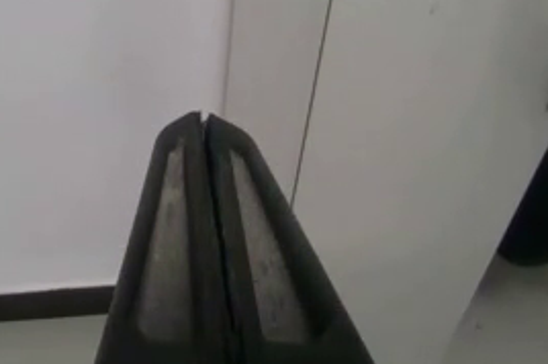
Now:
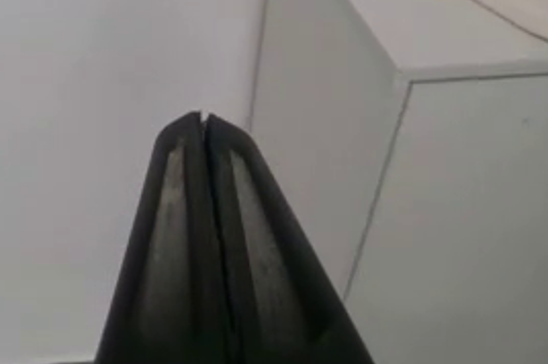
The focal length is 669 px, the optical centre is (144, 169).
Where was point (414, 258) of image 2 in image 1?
[351, 134]
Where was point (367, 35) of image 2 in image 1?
out of view
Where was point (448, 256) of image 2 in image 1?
[380, 134]
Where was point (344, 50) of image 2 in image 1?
out of view
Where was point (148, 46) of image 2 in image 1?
out of view
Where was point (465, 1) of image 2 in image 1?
out of view
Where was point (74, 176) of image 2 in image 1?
[75, 104]
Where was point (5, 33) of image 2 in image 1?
out of view
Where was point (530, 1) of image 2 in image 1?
out of view
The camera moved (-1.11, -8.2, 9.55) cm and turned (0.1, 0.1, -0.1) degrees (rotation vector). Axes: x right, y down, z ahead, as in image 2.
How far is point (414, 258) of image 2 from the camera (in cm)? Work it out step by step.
In image 1: (351, 134)
Lens distortion: small
Without the rotation = (351, 134) rotated by (-0.1, -0.1, 0.1) degrees = (350, 136)
Parallax in y = 136 - 258 = -122 px
Pixels from centre = 136 - 169 = -33 px
Depth = (focal length * move down - pixels from centre * move ahead) / parallax = (669 * (-8.2) - (-33) * 9.55) / (-122) = (-5485.8 - (-315.15)) / (-122) = -5170.65 / (-122) = 42.4 cm
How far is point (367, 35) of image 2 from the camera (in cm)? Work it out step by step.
In image 1: out of view, so can't triangulate
Depth: about 37.0 cm
